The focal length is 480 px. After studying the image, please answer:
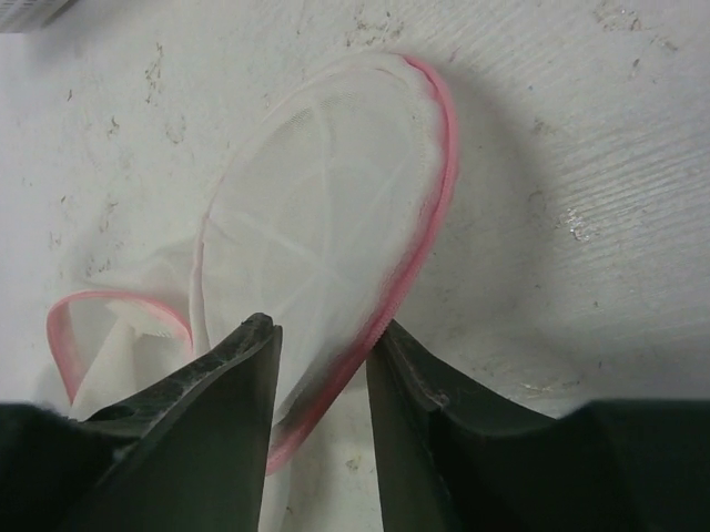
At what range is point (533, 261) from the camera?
0.156 meters

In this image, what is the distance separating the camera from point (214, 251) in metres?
0.245

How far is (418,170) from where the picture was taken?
0.172 m

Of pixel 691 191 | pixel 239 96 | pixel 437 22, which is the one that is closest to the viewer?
pixel 691 191

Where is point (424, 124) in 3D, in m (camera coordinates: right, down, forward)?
(0.024, -0.050, 0.171)

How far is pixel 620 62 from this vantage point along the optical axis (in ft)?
0.449

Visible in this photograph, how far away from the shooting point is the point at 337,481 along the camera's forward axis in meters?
0.218

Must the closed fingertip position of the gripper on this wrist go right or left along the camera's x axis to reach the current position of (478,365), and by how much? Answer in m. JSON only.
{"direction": "right", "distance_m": 0.054}

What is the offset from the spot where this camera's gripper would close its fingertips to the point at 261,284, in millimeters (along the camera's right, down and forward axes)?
(-33, -9, 74)

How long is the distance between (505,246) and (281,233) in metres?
0.101

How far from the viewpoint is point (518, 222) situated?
0.518ft

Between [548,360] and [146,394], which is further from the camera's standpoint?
[548,360]

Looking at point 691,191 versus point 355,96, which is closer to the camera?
point 691,191

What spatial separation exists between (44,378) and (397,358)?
52.2 centimetres

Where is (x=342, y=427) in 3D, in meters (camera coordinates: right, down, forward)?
(-0.006, 0.072, 0.215)

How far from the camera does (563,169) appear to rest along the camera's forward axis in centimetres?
14.8

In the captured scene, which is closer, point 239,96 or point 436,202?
point 436,202

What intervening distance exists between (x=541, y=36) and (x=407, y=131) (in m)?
0.051

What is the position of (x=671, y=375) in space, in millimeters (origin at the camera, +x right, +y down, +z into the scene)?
(86, 30, 134)

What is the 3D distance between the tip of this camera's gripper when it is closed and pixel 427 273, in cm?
5.2

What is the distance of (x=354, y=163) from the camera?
0.625ft

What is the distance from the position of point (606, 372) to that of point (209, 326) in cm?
16.9

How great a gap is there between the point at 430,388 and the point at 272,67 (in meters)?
0.194

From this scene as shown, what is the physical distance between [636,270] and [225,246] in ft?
0.583

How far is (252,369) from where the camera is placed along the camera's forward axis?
0.336 feet

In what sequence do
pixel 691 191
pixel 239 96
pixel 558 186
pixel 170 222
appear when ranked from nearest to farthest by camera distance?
pixel 691 191
pixel 558 186
pixel 239 96
pixel 170 222

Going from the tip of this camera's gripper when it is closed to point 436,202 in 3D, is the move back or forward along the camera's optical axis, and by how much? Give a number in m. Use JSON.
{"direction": "forward", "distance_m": 0.020}
